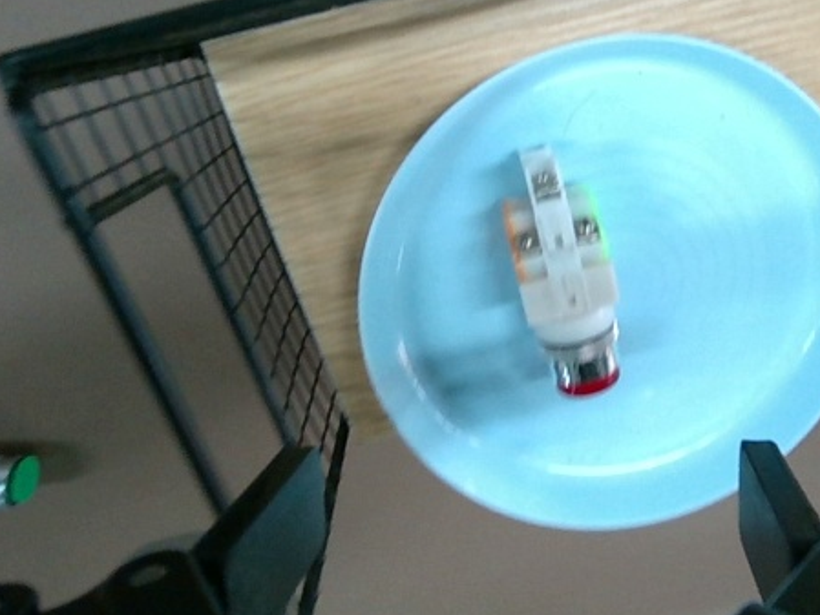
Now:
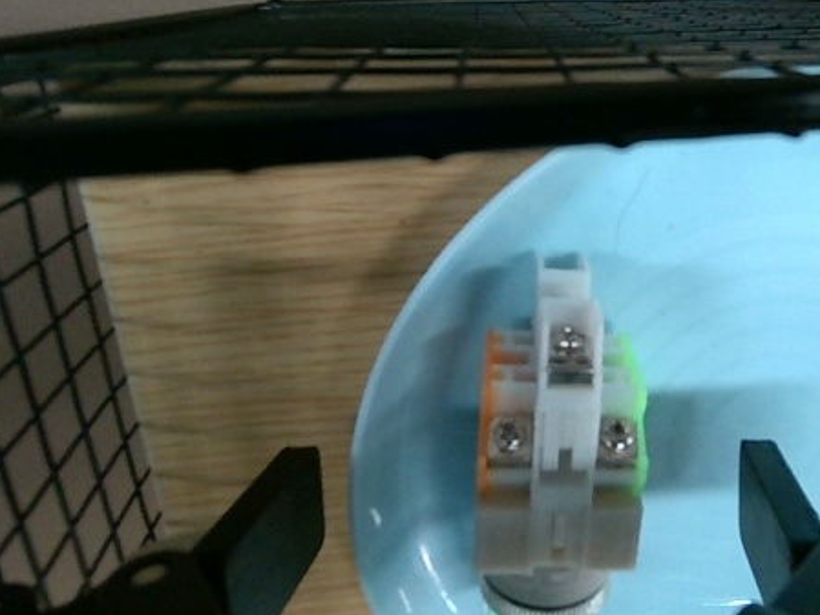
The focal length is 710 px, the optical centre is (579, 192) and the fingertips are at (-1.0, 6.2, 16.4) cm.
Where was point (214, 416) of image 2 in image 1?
[328, 250]
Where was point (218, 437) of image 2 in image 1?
[332, 264]
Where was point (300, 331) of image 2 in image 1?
[369, 184]
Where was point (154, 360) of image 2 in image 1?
[286, 218]
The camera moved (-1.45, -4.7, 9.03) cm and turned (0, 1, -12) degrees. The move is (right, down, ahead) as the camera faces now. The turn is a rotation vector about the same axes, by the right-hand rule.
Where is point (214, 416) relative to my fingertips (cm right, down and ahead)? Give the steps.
Same point in image 1: (328, 250)
Lens distortion: small
Corrected for the turn = (328, 250) rotated by (0, -1, 12) degrees = (307, 195)
Shift in y = 195 − 416 = -221 px
Pixels from centre = 195 − 192 = 3 px
Depth = (focal length × move down − pixels from centre × move ahead) ÷ shift = (710 × (-4.7) − 3 × 9.03) ÷ (-221) = (-3337 − 27.09) ÷ (-221) = -3364.09 ÷ (-221) = 15.2 cm
Right of the camera = (x − centre x) × depth ÷ focal length = (214 − 579) × 15.2 ÷ 710 = -7.8 cm
Down from the camera = (y − centre y) × depth ÷ focal length = (416 − 192) × 15.2 ÷ 710 = 4.8 cm
Offset = (right, down, depth) − fingertips = (-7.8, 4.8, 15.2) − (-1.0, 6.2, 16.4) = (-6.8, -1.4, -1.2) cm
If I closed now, would that point be between the fingertips? no
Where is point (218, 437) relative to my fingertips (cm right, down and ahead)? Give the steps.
Same point in image 1: (332, 264)
Lens distortion: small
Corrected for the turn = (332, 264) rotated by (0, -1, 12) degrees = (308, 210)
Shift in y = 210 − 437 = -227 px
Pixels from centre = 210 − 192 = 18 px
Depth = (focal length × move down − pixels from centre × move ahead) ÷ shift = (710 × (-4.7) − 18 × 9.03) ÷ (-227) = (-3337 − 162.54) ÷ (-227) = -3499.54 ÷ (-227) = 15.4 cm
Right of the camera = (x − centre x) × depth ÷ focal length = (218 − 579) × 15.4 ÷ 710 = -7.8 cm
Down from the camera = (y − centre y) × depth ÷ focal length = (437 − 192) × 15.4 ÷ 710 = 5.3 cm
Offset = (right, down, depth) − fingertips = (-7.8, 5.3, 15.4) − (-1.0, 6.2, 16.4) = (-6.8, -0.9, -1.0) cm
If I closed now, would that point be between the fingertips? no
